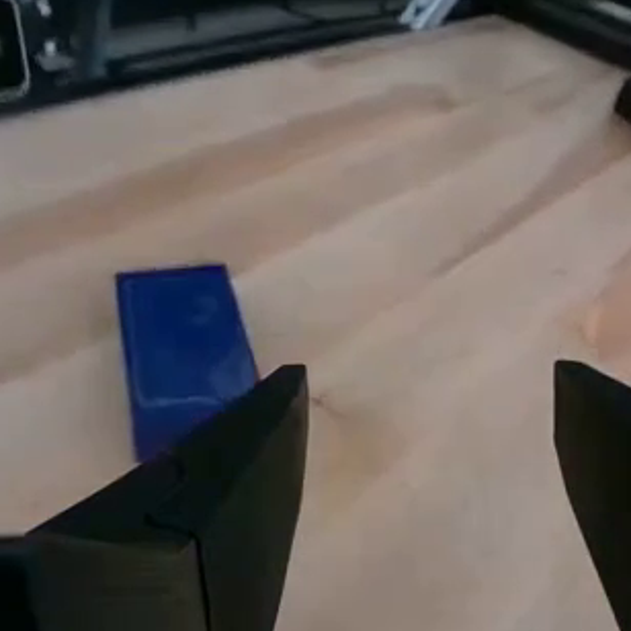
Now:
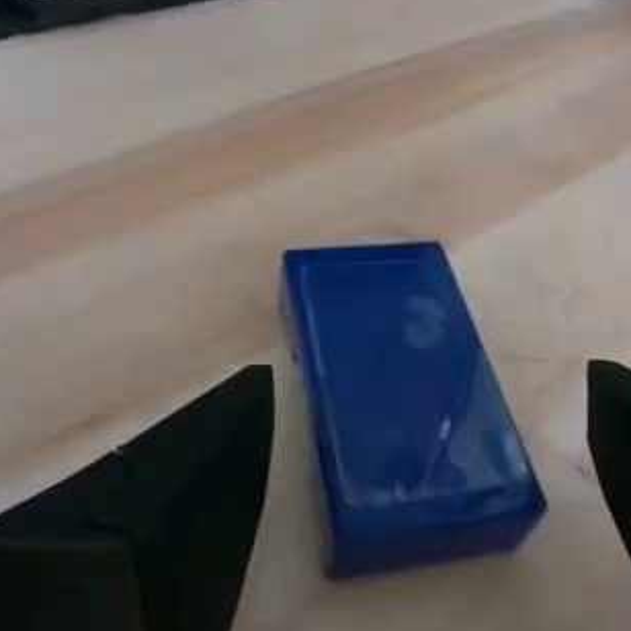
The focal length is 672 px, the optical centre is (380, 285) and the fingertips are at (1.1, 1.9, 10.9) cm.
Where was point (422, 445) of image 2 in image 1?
[193, 376]
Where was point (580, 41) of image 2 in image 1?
[373, 121]
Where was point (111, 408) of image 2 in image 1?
out of view
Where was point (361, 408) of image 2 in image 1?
[156, 357]
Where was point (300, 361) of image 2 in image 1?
[121, 337]
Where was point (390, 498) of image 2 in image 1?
[167, 402]
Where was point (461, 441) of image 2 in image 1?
[217, 373]
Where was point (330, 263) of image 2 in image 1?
[146, 279]
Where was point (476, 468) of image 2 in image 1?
[223, 386]
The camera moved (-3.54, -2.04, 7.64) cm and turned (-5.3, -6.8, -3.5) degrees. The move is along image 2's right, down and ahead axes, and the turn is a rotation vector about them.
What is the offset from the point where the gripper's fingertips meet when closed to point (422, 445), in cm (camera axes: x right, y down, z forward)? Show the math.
In image 1: (193, 376)
Lens distortion: small
Corrected for the turn = (193, 376) rotated by (5.3, 6.8, 3.5) degrees = (274, 303)
Disparity in x = 274 − 422 = -148 px
Pixels from centre = 274 − 380 = -106 px
Depth = (focal length × move right − pixels from centre × move ahead) ÷ disparity = (672 × (-3.54) − (-106) × 7.64) ÷ (-148) = (-2378.88 − (-809.84)) ÷ (-148) = -1569.04 ÷ (-148) = 10.6 cm
Right of the camera = (x − centre x) × depth ÷ focal length = (422 − 380) × 10.6 ÷ 672 = 0.7 cm
Down from the camera = (y − centre y) × depth ÷ focal length = (445 − 285) × 10.6 ÷ 672 = 2.5 cm
Offset = (right, down, depth) − fingertips = (0.7, 2.5, 10.6) − (1.1, 1.9, 10.9) = (-0.4, 0.6, -0.3) cm
Between the fingers? yes
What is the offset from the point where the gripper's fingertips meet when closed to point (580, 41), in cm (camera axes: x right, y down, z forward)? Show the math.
In image 1: (373, 121)
Lens distortion: small
Corrected for the turn = (373, 121) rotated by (5.3, 6.8, 3.5) degrees = (466, 54)
Disparity in x = 466 − 580 = -114 px
Pixels from centre = 466 − 380 = 86 px
Depth = (focal length × move right − pixels from centre × move ahead) ÷ disparity = (672 × (-3.54) − 86 × 7.64) ÷ (-114) = (-2378.88 − 657.04) ÷ (-114) = -3035.92 ÷ (-114) = 26.6 cm
Right of the camera = (x − centre x) × depth ÷ focal length = (580 − 380) × 26.6 ÷ 672 = 7.9 cm
Down from the camera = (y − centre y) × depth ÷ focal length = (41 − 285) × 26.6 ÷ 672 = -9.7 cm
Offset = (right, down, depth) − fingertips = (7.9, -9.7, 26.6) − (1.1, 1.9, 10.9) = (6.8, -11.6, 15.7) cm
Between the fingers? no
